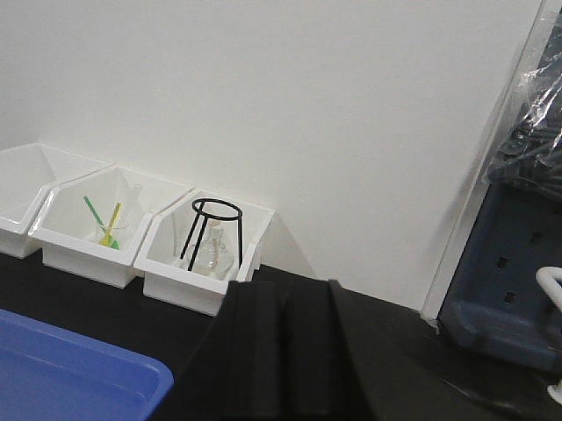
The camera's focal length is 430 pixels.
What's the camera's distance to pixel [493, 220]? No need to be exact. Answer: The z-distance from the camera to pixel [493, 220] is 0.72 m.
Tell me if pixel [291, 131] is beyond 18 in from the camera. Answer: Yes
